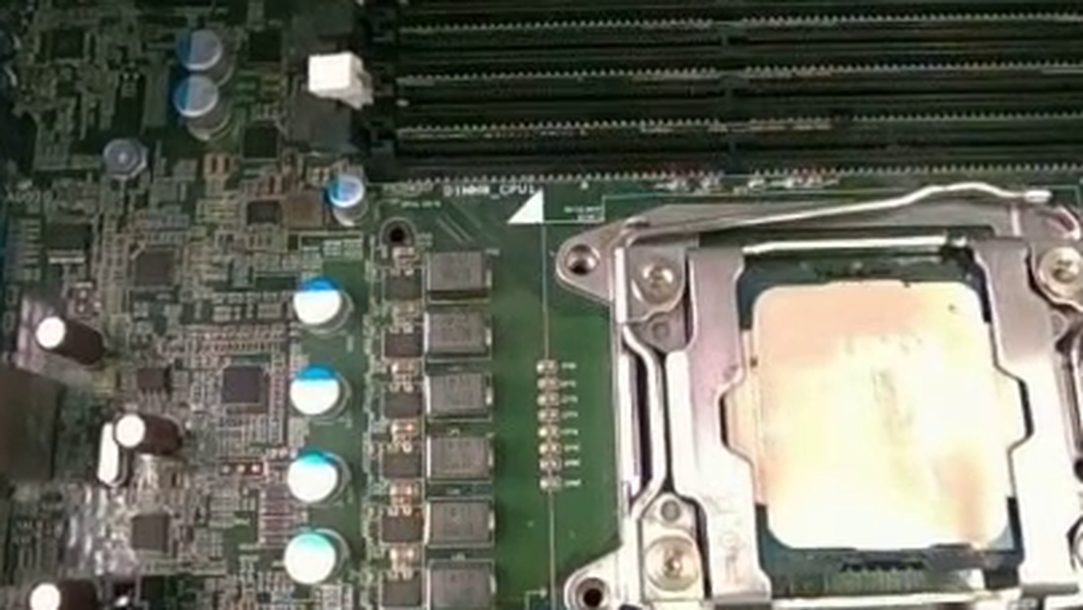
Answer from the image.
**I need the cpu at the metal retention bracket. Do I move it left or right in the picture?**
left

**Robot gripper fingers open to 3 cm: is the cpu narrow enough to fit between them? (yes/no)**
no

